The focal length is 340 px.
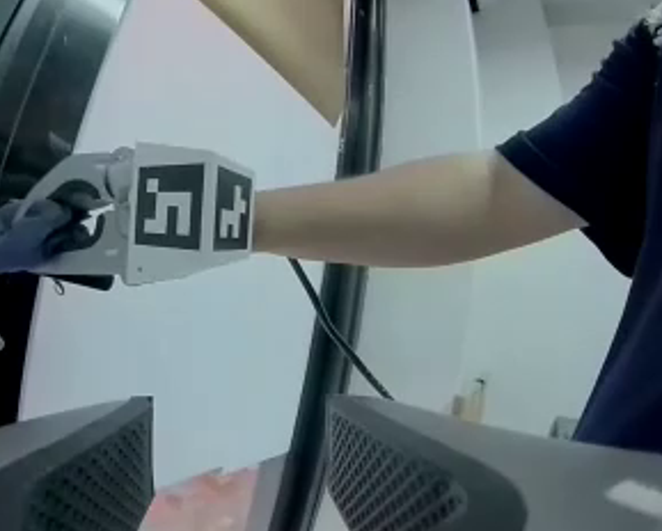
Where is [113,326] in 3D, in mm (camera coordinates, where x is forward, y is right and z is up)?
(397, -285, -87)

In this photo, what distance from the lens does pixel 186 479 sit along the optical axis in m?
0.54

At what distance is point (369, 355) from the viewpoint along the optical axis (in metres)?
0.94

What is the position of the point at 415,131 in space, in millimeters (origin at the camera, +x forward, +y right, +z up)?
(1001, 260, 387)

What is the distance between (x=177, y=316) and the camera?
1.637 feet

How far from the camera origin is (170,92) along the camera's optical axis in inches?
17.30

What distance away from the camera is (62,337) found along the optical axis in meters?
0.33

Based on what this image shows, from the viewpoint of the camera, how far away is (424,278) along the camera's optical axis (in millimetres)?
932

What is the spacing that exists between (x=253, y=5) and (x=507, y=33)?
1406 mm

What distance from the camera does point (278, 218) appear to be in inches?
10.84

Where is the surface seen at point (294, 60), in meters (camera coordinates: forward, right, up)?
(0.705, -0.063, 0.460)

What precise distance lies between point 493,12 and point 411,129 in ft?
3.48

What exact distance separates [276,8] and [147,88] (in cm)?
40.6

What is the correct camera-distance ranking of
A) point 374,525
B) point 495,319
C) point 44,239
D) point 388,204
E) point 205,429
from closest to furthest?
point 374,525 < point 44,239 < point 388,204 < point 205,429 < point 495,319

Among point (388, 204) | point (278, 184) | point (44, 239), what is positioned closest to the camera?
point (44, 239)

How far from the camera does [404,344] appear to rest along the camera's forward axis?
92.2 cm

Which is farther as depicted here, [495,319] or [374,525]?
[495,319]

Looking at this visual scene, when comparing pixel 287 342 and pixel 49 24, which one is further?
pixel 287 342

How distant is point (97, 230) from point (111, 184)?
1.52 inches

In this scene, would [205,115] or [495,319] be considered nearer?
[205,115]

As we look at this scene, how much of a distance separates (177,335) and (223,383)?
0.16m

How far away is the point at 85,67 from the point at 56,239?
255mm

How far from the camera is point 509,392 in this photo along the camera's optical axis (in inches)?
48.63
